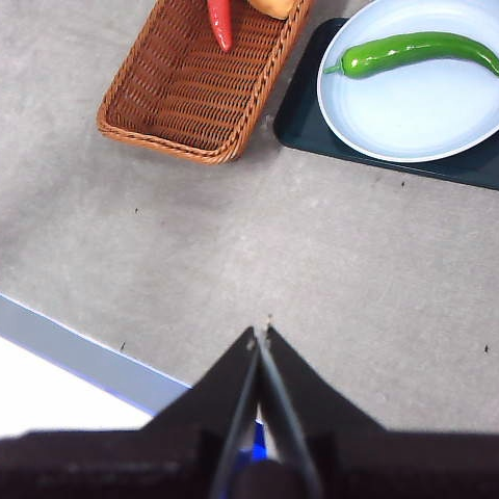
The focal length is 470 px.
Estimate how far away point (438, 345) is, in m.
0.39
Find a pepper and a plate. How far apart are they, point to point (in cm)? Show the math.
Pepper: at (384, 54), depth ≈ 46.7 cm
Plate: at (423, 111), depth ≈ 46.2 cm
Offset in the image plane ≈ 6.9 cm
Depth offset = 46.7 − 46.2 = 0.5 cm
Straight-line distance = √(offset in the image plane² + depth offset²) = √(6.9² + 0.5²) = 6.9 cm
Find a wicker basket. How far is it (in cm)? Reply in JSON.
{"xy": [185, 99], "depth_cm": 56.7}
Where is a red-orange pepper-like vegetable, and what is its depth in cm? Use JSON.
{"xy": [220, 25], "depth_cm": 55.0}
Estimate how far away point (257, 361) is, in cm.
10.9
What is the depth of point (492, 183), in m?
0.42
